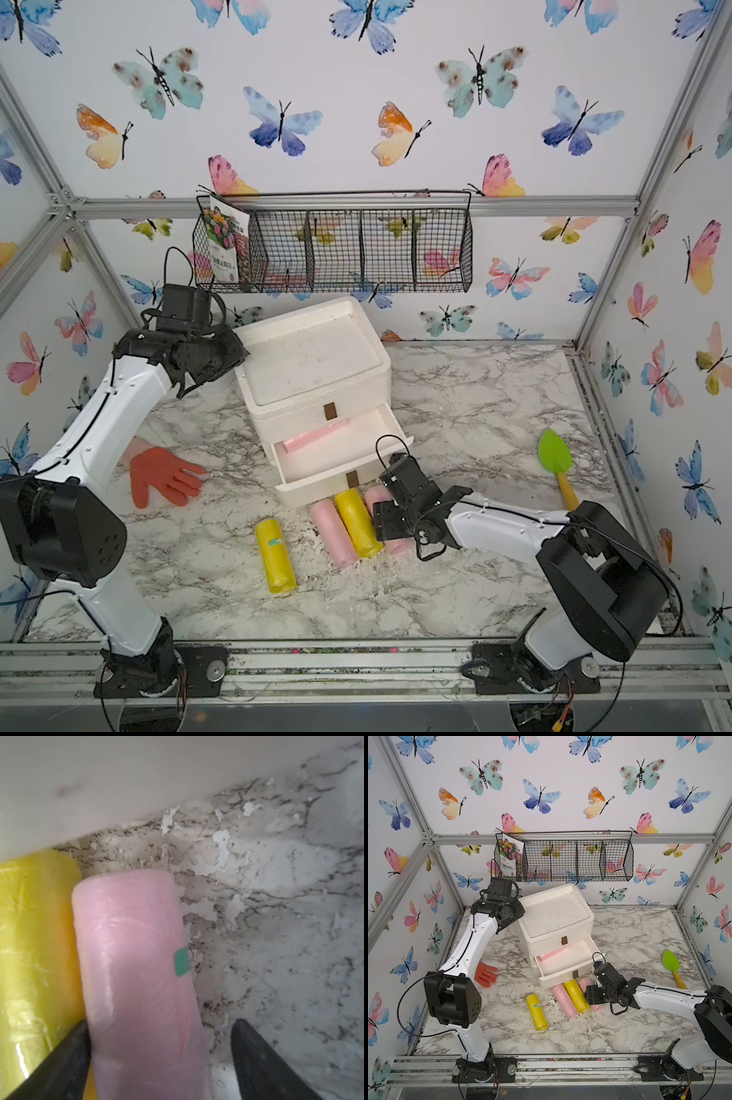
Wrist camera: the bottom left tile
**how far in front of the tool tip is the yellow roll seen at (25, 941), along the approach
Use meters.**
0.014 meters

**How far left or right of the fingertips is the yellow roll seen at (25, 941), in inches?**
2.3 inches left

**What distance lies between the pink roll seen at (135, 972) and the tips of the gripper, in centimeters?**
3.8 centimeters

